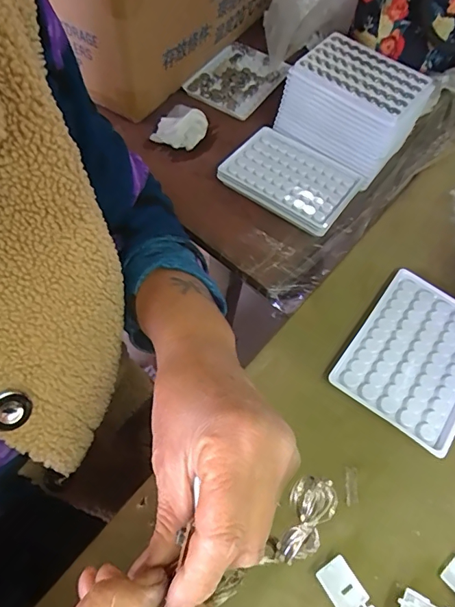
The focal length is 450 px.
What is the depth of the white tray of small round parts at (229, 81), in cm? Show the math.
Opposite edges: (182, 87), (289, 66)
Physical span ~ 13.7 cm
Apparent span = sqrt((289 - 182)**2 + (87 - 66)**2) = 109 px
Depth = focal length * physical span / apparent span = 450 * 13.7 / 109 = 56.6 cm
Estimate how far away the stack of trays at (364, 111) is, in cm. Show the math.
Opposite edges: (291, 67), (403, 145)
Physical span ~ 14.7 cm
Apparent span = sqrt((403 - 291)**2 + (145 - 67)**2) = 136 px
Depth = focal length * physical span / apparent span = 450 * 14.7 / 136 = 48.6 cm
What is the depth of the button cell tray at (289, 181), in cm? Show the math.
Opposite edges: (238, 148), (344, 209)
Physical span ~ 13.1 cm
Apparent span = sqrt((344 - 238)**2 + (209 - 148)**2) = 122 px
Depth = focal length * physical span / apparent span = 450 * 13.1 / 122 = 48.3 cm
